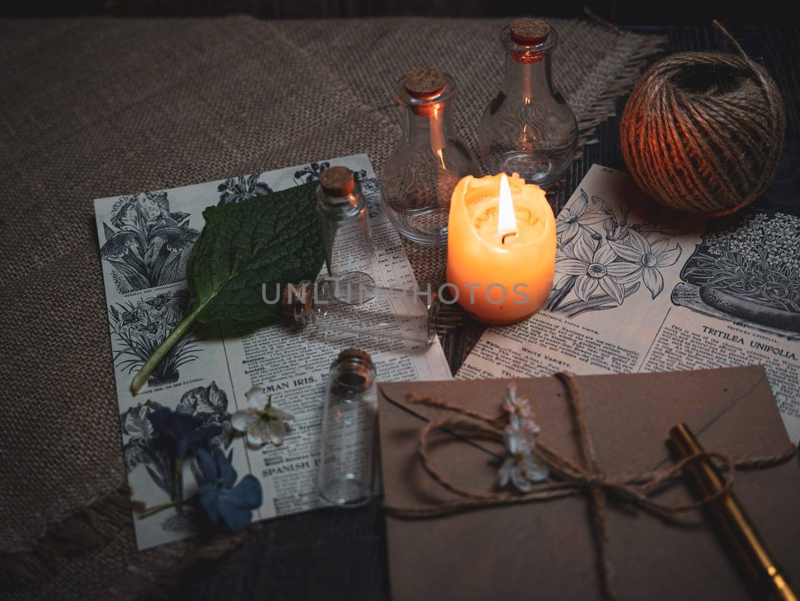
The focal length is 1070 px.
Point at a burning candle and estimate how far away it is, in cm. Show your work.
Position in the image: (500, 247)
Opposite edges: (498, 176), (505, 321)
Apparent span = √((505 - 498)² + (321 - 176)²) = 145 px
True span ≈ 7.0 cm
Distance = focal length × true span / apparent span = 1070 × 7.0 / 145 = 51.7 cm
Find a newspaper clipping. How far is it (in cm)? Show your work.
Position in the image: (227, 347)
Opposite edges: (216, 182), (255, 517)
Apparent span = √((255 - 216)² + (517 - 182)²) = 337 px
True span ≈ 16.9 cm
Distance = focal length × true span / apparent span = 1070 × 16.9 / 337 = 53.7 cm
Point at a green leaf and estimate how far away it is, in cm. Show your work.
Position in the image: (248, 260)
Opposite edges: (131, 388), (314, 191)
Apparent span = √((314 - 131)² + (388 - 191)²) = 269 px
True span ≈ 13.9 cm
Distance = focal length × true span / apparent span = 1070 × 13.9 / 269 = 55.3 cm
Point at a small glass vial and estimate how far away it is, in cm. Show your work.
Position in the image: (425, 158)
Opposite edges: (420, 242), (431, 67)
Apparent span = √((431 - 420)² + (242 - 67)²) = 175 px
True span ≈ 9.0 cm
Distance = focal length × true span / apparent span = 1070 × 9.0 / 175 = 55.0 cm
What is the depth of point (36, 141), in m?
0.649
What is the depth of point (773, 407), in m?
0.492
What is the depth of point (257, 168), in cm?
62.1
